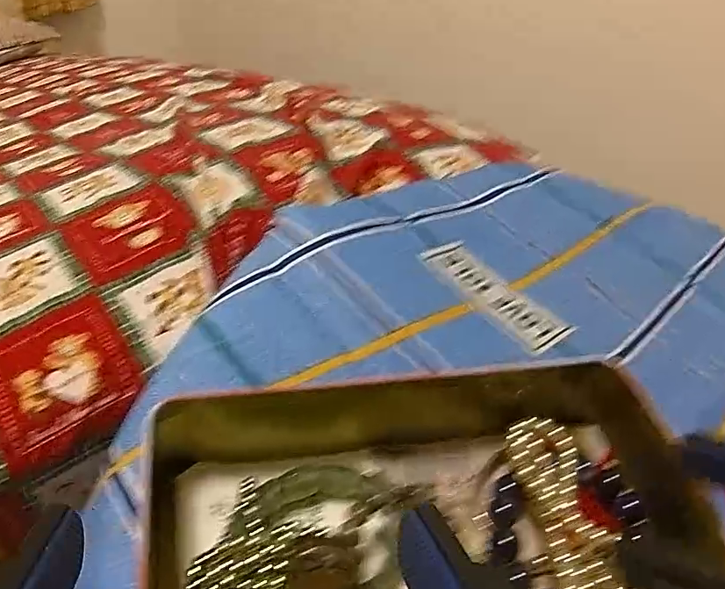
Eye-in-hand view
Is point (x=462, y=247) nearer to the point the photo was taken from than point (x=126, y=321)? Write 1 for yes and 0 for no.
0

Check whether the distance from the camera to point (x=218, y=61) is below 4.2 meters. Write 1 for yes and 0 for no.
1

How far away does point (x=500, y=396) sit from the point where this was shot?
About 0.216 meters.

